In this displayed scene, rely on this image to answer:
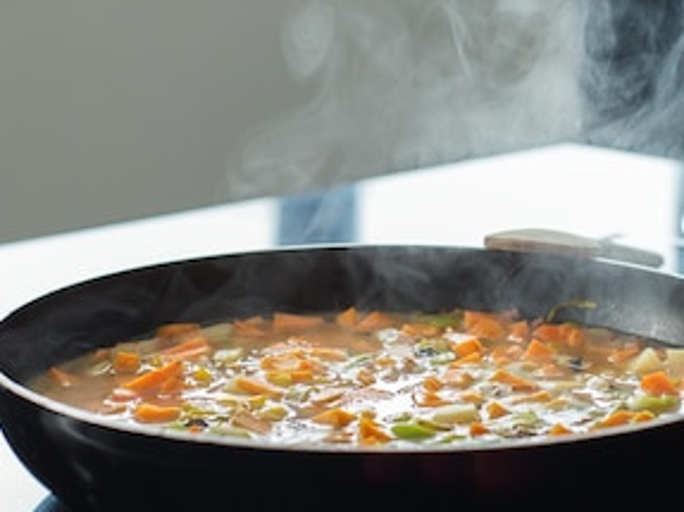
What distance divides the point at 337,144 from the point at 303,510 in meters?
2.80

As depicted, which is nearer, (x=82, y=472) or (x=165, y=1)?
(x=82, y=472)

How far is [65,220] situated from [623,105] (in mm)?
1211

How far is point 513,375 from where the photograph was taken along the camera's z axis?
116 centimetres

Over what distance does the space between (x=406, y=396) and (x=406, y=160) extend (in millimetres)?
2547

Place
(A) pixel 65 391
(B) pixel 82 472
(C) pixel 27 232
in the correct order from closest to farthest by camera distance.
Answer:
(B) pixel 82 472
(A) pixel 65 391
(C) pixel 27 232

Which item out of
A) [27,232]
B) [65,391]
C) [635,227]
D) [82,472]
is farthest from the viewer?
[27,232]

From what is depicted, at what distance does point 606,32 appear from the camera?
3.90 metres

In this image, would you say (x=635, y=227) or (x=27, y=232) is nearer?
(x=635, y=227)

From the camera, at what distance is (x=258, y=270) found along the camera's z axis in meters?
1.28

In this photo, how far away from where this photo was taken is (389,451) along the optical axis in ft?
2.81

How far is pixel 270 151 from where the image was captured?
3647 mm

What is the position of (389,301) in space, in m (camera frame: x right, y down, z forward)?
(0.03, 0.03, 1.29)

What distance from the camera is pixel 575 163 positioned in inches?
80.0

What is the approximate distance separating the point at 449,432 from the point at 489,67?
9.73 ft

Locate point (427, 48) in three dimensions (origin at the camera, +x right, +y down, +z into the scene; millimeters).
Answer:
(169, -409, 3840)

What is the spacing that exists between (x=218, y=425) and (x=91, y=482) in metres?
0.15

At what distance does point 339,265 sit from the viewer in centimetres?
129

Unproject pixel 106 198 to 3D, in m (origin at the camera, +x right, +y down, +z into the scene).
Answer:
(-0.39, -0.09, 3.26)

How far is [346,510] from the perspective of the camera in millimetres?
871

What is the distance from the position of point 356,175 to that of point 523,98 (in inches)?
21.2

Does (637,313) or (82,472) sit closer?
(82,472)

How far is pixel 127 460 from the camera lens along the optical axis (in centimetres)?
90
